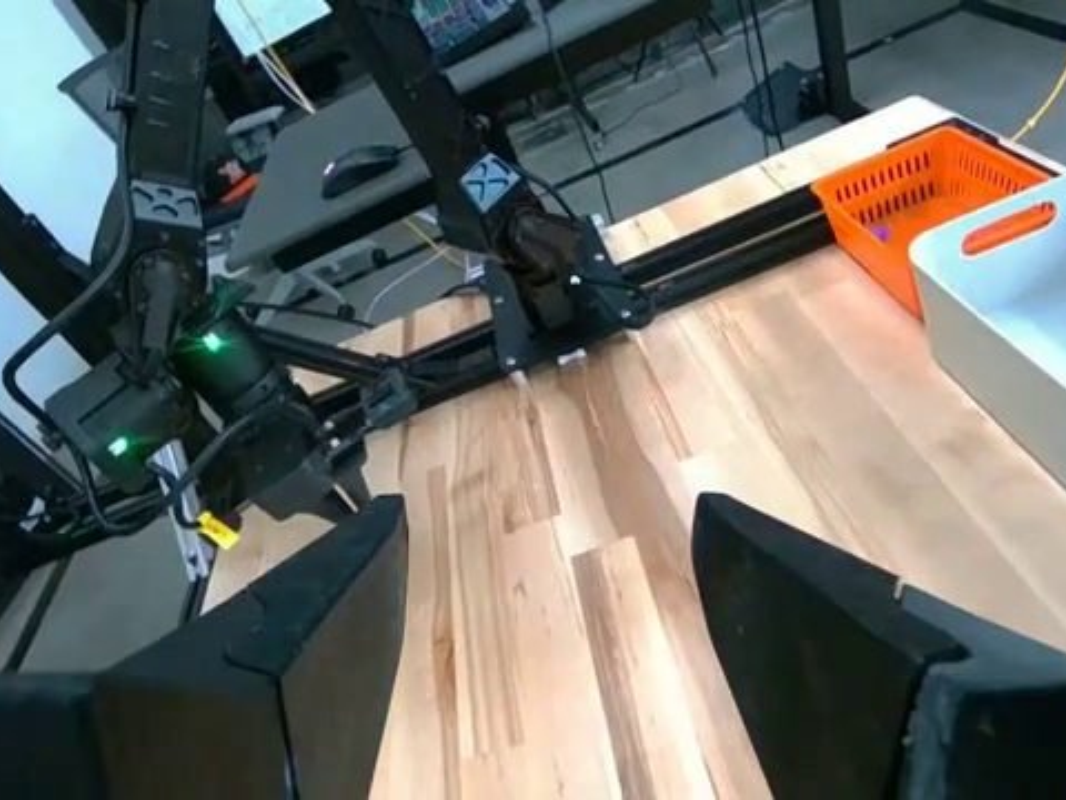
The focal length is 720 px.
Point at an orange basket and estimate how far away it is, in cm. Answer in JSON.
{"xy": [940, 174], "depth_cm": 57.4}
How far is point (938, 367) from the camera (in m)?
0.468
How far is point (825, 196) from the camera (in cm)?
56.6
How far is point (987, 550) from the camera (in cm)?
37.2
